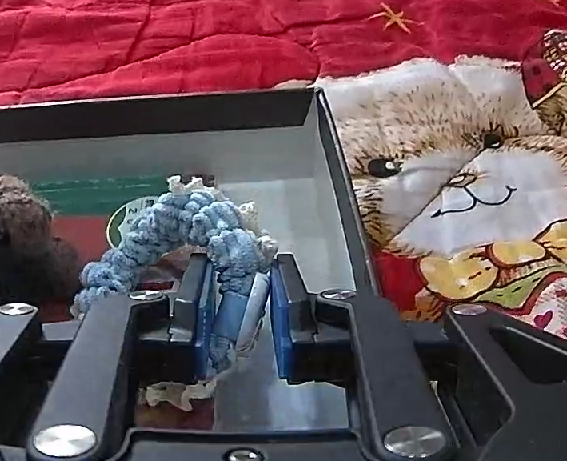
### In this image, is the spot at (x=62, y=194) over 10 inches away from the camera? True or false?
false

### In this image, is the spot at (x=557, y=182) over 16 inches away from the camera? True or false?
false

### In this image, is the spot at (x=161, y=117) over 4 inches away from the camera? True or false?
true

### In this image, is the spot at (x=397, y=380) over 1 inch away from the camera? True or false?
true

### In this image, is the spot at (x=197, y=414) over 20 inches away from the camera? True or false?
false

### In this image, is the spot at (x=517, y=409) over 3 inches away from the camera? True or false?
false

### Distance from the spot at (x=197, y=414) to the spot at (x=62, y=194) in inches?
The segment joining the spot at (x=62, y=194) and the spot at (x=197, y=414) has a length of 4.2 inches.

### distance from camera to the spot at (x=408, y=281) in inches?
The estimated depth of the spot at (x=408, y=281) from the camera is 7.6 inches.

